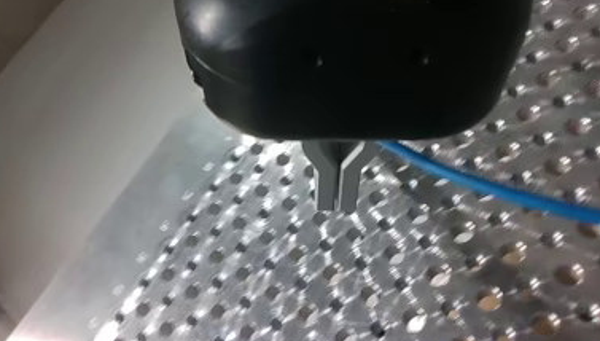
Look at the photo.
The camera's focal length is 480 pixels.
Question: Give me the range from the camera to the surface at column 532, row 252. (in m)
Answer: 0.18 m.

Question: Give me the range from the camera to the surface at column 128, row 24. (in m)
Answer: 1.82 m.

Question: Give me the range from the camera to the surface at column 518, row 180. (in m)
Answer: 0.20 m.

